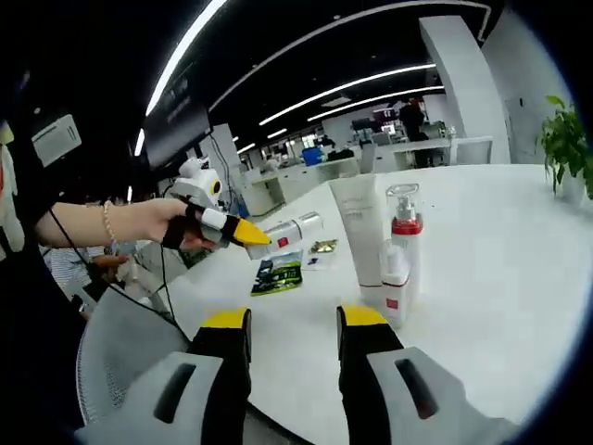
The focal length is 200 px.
Can you estimate how far the small white bottle @ 394,292 is from the tall white tube @ 358,228 in inches?
3.6 inches
Give the depth of pixel 398,303 relative to the camera. Give it in inches.
7.3 inches
At what distance from the camera does pixel 291,209 appear in inches?
37.4 inches
depth of the red-collared pump bottle @ 405,228
Give it in inches.
7.6 inches
What's the depth to the tall white tube @ 358,228 in inches?
9.3 inches
How much farther away does pixel 306,123 sit than pixel 417,230 in inches?
204.9 inches
Pixel 306,123 from the red-collared pump bottle @ 405,228, distance in inches?
236.8 inches
